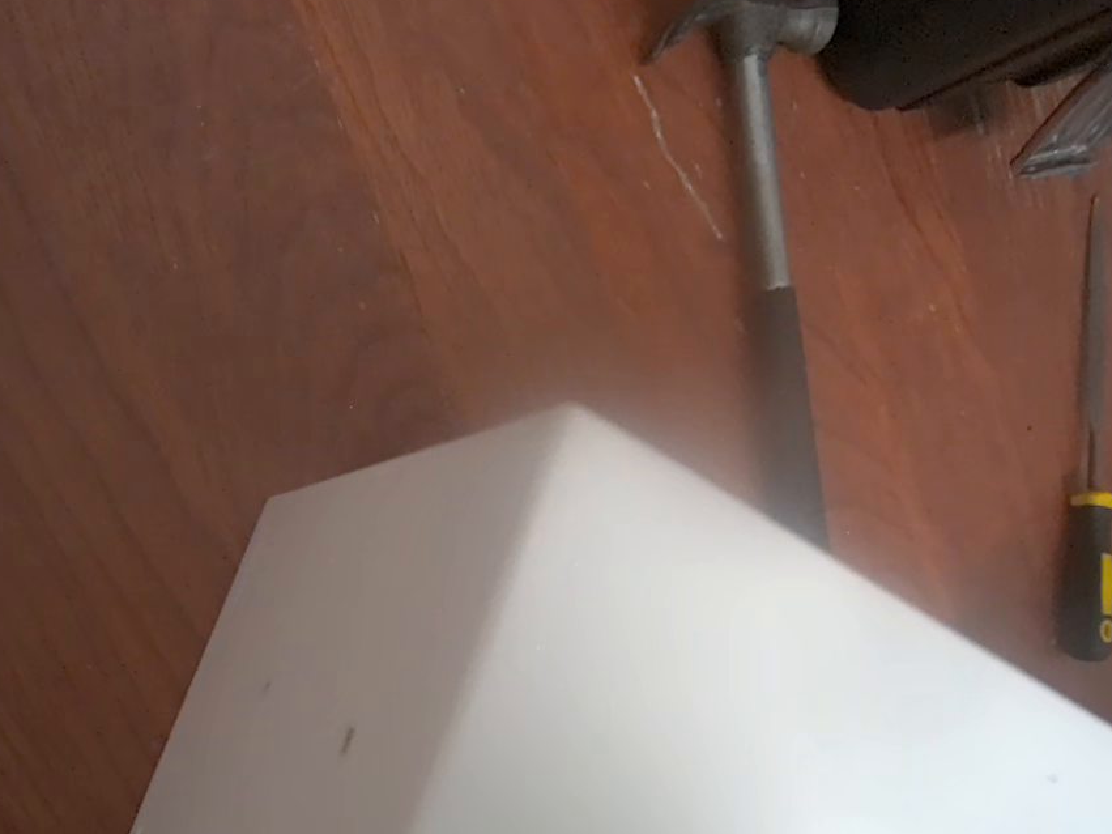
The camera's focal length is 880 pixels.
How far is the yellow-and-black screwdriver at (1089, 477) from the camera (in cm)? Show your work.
Real size ≈ 16.8 cm
Edge pixels: (1085, 660), (1096, 200)
Apparent size = √((1096 - 1085)² + (660 - 200)²) = 460 px
Distance from the camera = focal length · real size / apparent size = 880 · 16.8 / 460 = 32.1 cm
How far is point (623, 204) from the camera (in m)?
0.26
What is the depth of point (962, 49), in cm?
25.7
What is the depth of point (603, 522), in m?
0.09
